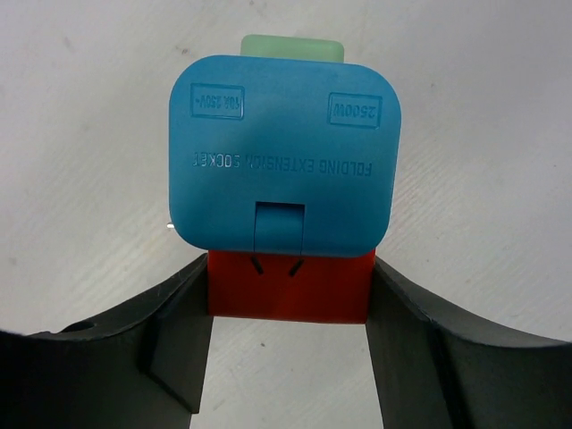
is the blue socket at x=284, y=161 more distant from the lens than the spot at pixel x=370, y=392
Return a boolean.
false

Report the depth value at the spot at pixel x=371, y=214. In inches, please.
3.8in

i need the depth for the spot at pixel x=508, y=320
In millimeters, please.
211mm

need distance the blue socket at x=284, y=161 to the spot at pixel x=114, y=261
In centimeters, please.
15.2cm

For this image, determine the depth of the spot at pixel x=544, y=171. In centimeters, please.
19.4cm

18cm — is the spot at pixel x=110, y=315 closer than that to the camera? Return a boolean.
true

